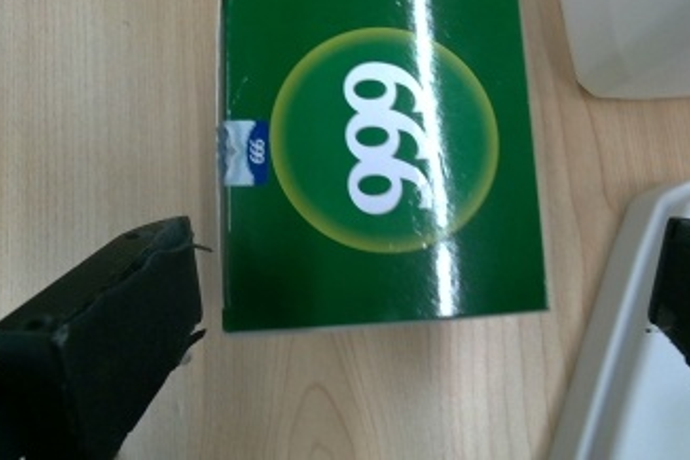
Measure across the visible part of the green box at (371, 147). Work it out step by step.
Real span ≈ 7.4 cm
Endpoints: (222, 150), (533, 144)
Span in the image = √((533 - 222)² + (150 - 144)²) = 311 px
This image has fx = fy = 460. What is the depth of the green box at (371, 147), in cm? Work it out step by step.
Distance = focal length · real span / span in the image = 460 · 7.4 / 311 = 10.9 cm
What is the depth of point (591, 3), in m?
0.17
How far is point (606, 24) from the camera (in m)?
0.17
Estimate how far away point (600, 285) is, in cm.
19.0
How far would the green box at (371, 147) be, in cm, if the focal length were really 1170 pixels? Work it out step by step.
Distance = focal length · real span / span in the image = 1170 · 7.4 / 311 = 27.8 cm
